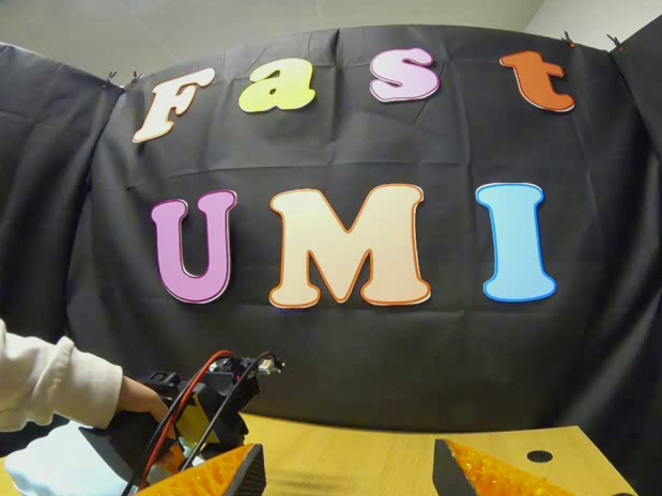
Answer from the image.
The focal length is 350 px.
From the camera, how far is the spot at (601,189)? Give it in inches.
25.4
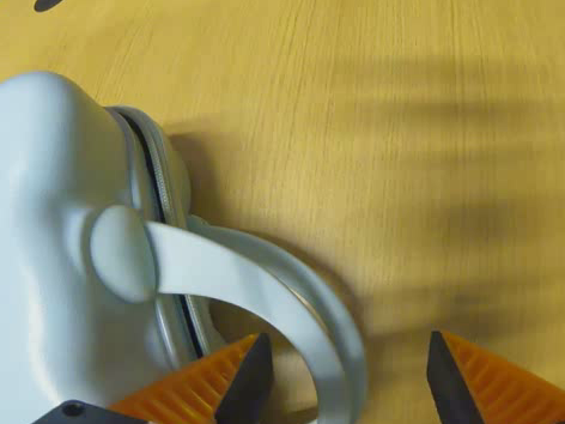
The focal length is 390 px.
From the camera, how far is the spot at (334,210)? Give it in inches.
8.5
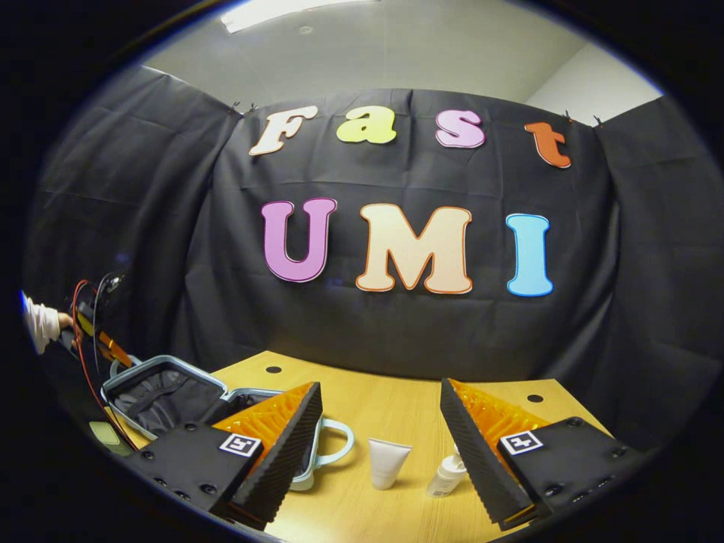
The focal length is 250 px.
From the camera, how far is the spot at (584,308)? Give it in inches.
22.6
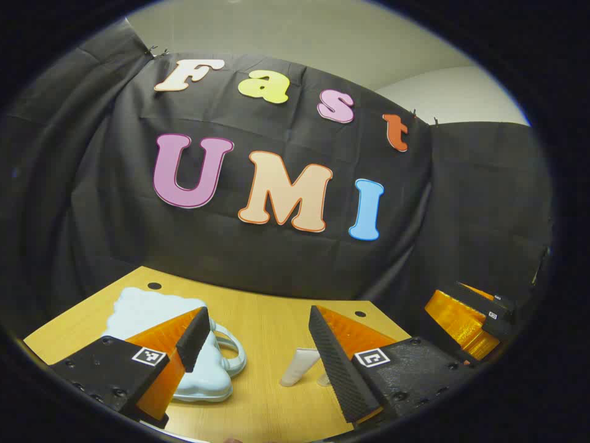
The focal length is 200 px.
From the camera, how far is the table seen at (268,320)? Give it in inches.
26.2
